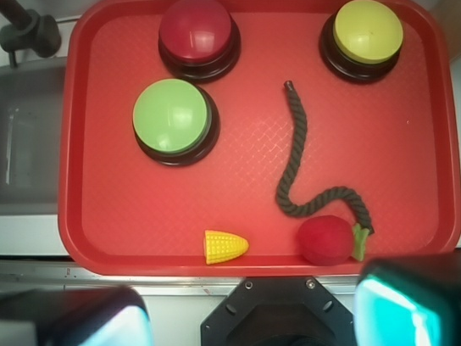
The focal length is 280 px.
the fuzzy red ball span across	5.1cm
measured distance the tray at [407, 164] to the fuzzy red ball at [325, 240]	13.1cm
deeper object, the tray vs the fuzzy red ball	the tray
